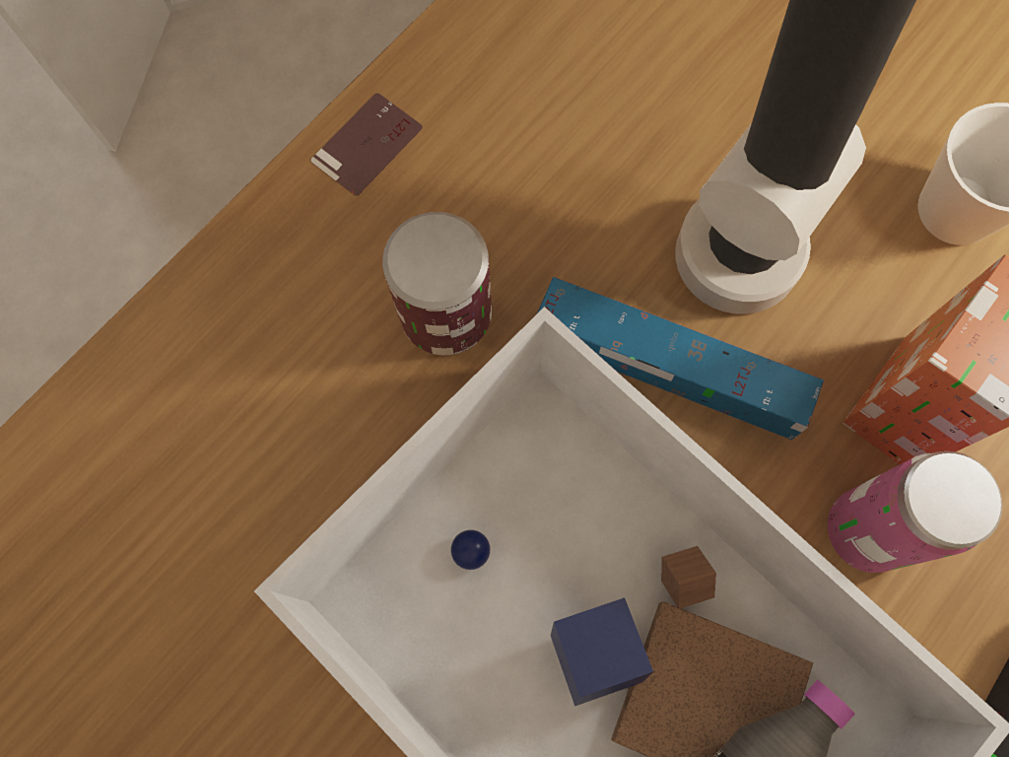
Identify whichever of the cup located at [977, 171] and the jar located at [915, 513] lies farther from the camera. the cup
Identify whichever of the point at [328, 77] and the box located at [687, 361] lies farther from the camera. the point at [328, 77]
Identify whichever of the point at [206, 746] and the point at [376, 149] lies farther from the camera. the point at [376, 149]
